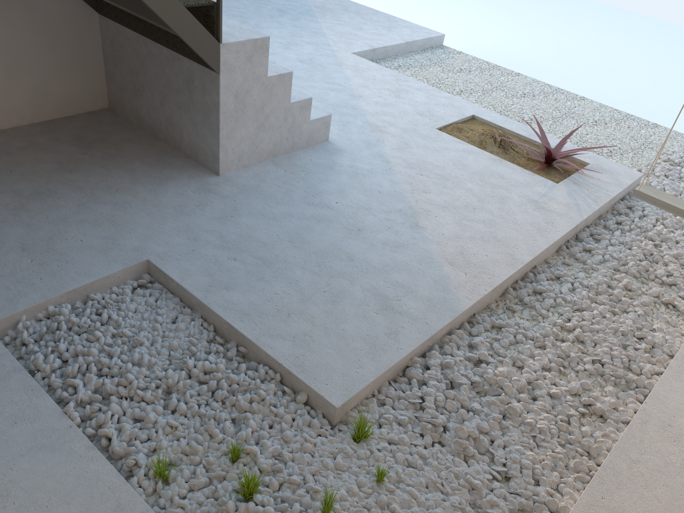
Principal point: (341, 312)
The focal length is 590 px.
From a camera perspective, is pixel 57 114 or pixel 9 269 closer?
pixel 9 269

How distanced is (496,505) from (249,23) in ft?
17.8

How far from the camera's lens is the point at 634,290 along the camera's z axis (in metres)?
3.26

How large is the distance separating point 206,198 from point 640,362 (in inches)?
92.8

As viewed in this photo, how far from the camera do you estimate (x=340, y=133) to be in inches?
162

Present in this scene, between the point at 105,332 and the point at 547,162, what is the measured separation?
3.27 m

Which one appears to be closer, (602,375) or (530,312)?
(602,375)

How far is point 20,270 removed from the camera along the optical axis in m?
2.54

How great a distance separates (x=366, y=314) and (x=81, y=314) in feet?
4.04

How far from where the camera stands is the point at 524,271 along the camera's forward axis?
318 centimetres

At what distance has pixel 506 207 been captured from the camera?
3.61 m

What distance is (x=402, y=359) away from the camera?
2449mm

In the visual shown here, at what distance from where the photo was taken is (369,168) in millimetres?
3759

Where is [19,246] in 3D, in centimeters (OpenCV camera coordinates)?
(-146, -30, 267)

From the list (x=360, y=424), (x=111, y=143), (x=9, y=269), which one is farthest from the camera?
(x=111, y=143)

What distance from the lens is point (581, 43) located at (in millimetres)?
10424

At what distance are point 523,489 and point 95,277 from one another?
1.95 meters

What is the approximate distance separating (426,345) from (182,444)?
1115 millimetres

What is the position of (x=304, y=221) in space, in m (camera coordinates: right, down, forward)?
(-0.20, -0.49, 3.17)

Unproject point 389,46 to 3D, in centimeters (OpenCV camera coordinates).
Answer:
(49, -270, 599)

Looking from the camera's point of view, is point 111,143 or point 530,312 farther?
point 111,143

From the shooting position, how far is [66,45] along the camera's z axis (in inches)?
139

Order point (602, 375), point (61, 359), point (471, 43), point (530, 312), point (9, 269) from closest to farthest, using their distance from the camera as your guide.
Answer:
point (61, 359), point (9, 269), point (602, 375), point (530, 312), point (471, 43)
